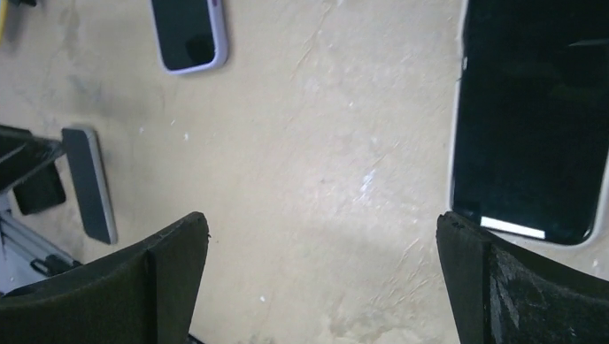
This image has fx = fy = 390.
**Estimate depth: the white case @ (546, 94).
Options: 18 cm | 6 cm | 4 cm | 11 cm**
18 cm

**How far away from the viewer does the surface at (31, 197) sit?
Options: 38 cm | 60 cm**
60 cm

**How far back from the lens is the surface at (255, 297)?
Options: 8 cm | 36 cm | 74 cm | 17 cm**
36 cm

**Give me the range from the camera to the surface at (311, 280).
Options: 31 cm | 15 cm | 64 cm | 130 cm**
31 cm

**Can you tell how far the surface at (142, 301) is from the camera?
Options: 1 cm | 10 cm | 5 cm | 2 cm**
10 cm

